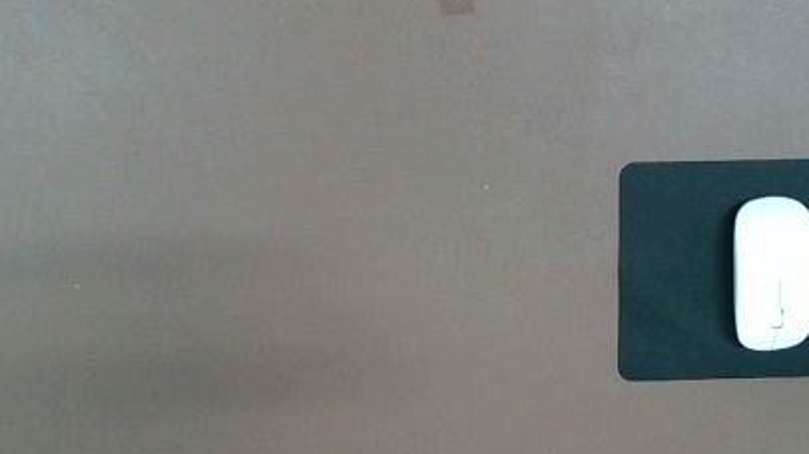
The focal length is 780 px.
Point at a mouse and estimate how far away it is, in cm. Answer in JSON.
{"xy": [774, 275], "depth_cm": 54.3}
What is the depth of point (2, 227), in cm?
55.7
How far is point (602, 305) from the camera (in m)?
0.566
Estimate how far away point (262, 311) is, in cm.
56.6
